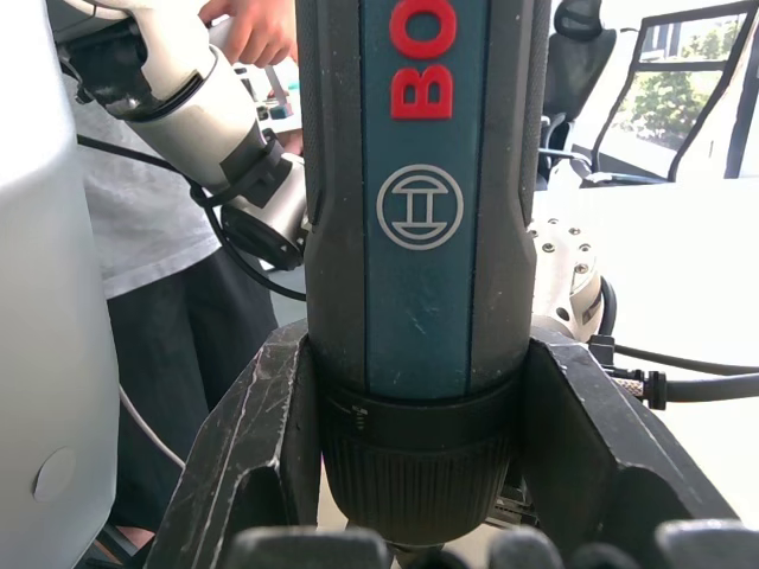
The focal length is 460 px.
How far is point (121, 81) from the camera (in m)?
0.213
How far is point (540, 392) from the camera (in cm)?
7.4
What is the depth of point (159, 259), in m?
0.537
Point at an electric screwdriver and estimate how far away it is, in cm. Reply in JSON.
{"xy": [422, 89], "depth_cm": 5.9}
